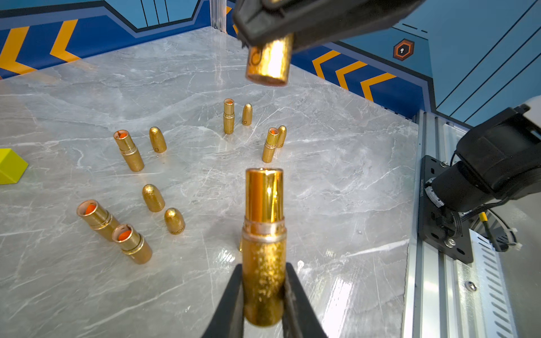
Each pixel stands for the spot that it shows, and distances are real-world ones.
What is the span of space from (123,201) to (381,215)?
1.213 ft

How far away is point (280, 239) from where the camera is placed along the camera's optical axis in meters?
0.075

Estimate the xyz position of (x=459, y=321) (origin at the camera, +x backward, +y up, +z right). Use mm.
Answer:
(-226, -174, 232)

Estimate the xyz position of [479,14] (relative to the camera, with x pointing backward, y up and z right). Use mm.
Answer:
(-391, 290, 444)

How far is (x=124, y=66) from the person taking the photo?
1.392 ft

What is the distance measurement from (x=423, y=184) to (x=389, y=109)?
12.17 inches

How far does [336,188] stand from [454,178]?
0.172 metres

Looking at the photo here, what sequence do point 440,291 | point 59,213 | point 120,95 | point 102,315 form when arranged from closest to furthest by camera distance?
point 102,315 < point 59,213 < point 440,291 < point 120,95

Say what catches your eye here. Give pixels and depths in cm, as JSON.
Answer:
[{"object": "bullet-shaped loose cap", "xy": [158, 140], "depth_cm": 28.4}, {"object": "grey worktop", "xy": [336, 181], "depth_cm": 32.3}]

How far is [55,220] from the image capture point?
0.713ft

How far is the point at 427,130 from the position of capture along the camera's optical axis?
0.468 m

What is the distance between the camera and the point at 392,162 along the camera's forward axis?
1.245 ft

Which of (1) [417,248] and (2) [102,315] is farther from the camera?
(1) [417,248]

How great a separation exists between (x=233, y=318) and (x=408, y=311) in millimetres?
268

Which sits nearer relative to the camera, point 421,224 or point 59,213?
point 59,213

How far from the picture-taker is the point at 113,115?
331 millimetres

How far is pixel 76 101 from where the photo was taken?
0.337 meters

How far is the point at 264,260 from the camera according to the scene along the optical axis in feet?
0.240
